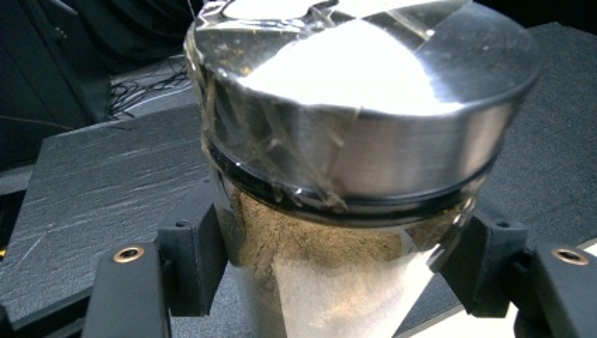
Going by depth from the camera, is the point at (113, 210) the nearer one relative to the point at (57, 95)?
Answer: yes
